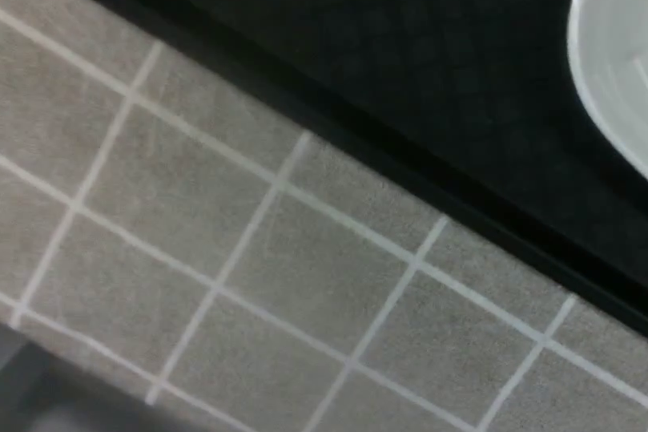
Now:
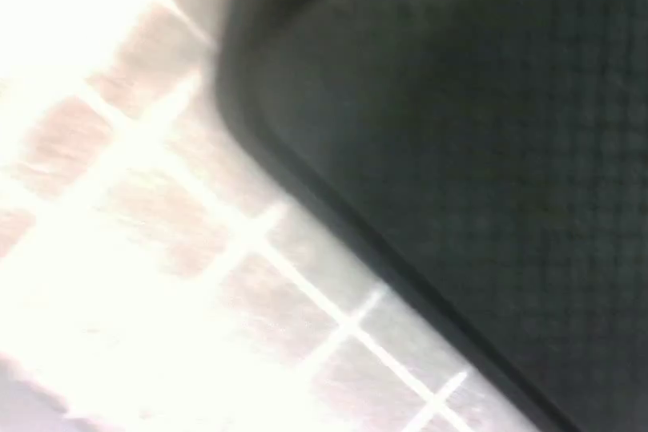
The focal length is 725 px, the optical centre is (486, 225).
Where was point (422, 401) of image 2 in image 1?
[401, 262]
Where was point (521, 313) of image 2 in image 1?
[499, 126]
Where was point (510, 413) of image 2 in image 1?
[523, 261]
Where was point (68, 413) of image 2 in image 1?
[12, 325]
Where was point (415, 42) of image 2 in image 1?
out of view
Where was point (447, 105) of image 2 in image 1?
out of view
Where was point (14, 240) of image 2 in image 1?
out of view
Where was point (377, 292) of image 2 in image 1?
[302, 134]
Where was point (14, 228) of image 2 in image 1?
out of view
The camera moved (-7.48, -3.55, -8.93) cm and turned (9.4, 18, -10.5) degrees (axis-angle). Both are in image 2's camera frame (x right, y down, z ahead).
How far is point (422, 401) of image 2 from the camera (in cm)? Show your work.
Same point in image 1: (401, 262)
Lens distortion: small
With the camera's turn undone = (401, 262) rotated by (-9.4, -18, 10.5) degrees = (131, 352)
Disparity in x = 131 − 422 = -291 px
Pixels from centre = 131 − 486 = -355 px
Depth = (focal length × move right − pixels from centre × move ahead) ÷ disparity = (725 × (-7.48) − (-355) × (-8.93)) ÷ (-291) = (-5423 − 3170.15) ÷ (-291) = -8593.15 ÷ (-291) = 29.5 cm
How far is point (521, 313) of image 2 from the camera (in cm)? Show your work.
Same point in image 1: (499, 126)
Lens distortion: small
With the camera's turn undone = (499, 126) rotated by (-9.4, -18, 10.5) degrees = (274, 227)
Disparity in x = 274 − 521 = -247 px
Pixels from centre = 274 − 486 = -212 px
Depth = (focal length × move right − pixels from centre × move ahead) ÷ disparity = (725 × (-7.48) − (-212) × (-8.93)) ÷ (-247) = (-5423 − 1893.16) ÷ (-247) = -7316.16 ÷ (-247) = 29.6 cm
